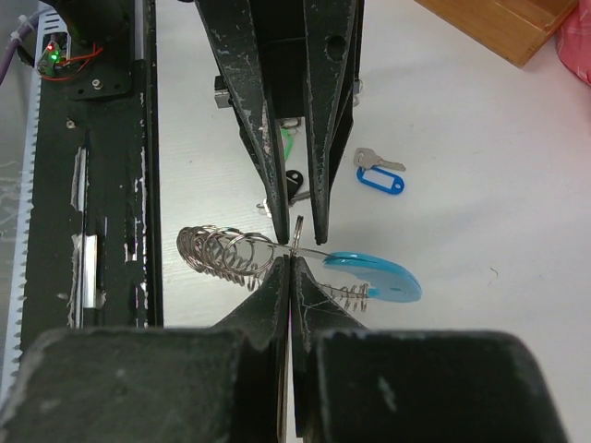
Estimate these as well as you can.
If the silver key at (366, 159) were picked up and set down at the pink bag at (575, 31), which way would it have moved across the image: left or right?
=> Right
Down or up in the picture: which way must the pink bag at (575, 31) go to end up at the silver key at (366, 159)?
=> Down
